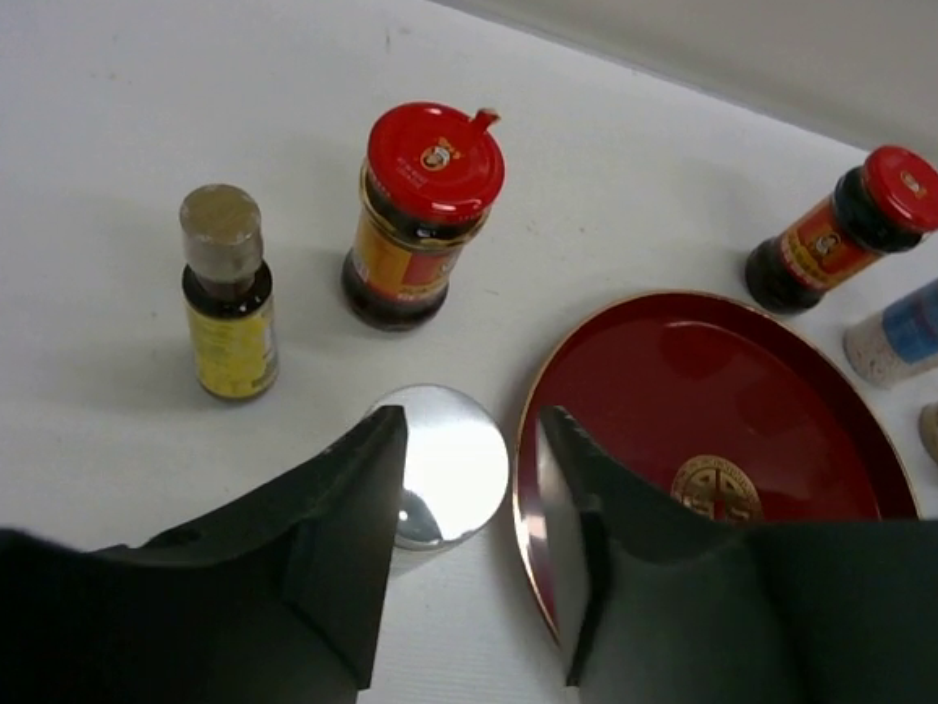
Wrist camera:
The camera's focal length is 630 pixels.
How much lateral travel brings the tool tip in line with the small yellow-labelled bottle seen at (228, 292)?
(a) left 103 mm
(b) right 103 mm

a

How far away along the pointing direction is the small yellow-labelled bottle seen at (228, 292) from the gripper fingertips?
(a) 51 mm
(b) 142 mm
(c) 101 mm
(d) 71 mm

c

